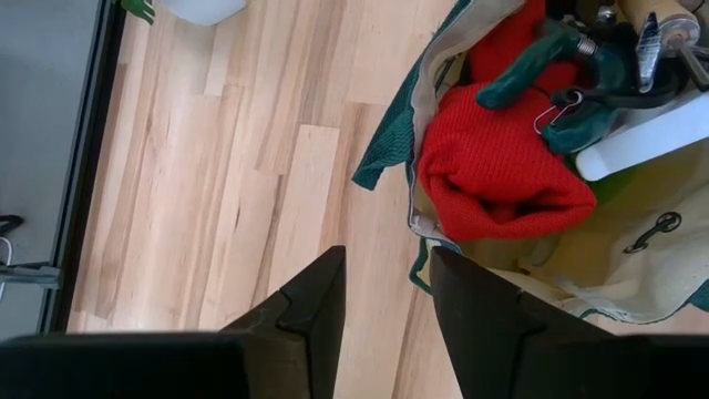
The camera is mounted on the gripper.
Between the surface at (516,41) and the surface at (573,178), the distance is 9.0 centimetres.
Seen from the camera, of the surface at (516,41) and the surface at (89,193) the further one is the surface at (89,193).
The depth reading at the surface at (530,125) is 13.6 centimetres.
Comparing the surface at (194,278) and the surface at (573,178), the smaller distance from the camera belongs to the surface at (573,178).
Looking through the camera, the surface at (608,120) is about 13.0 centimetres away.
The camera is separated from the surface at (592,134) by 12.8 centimetres.
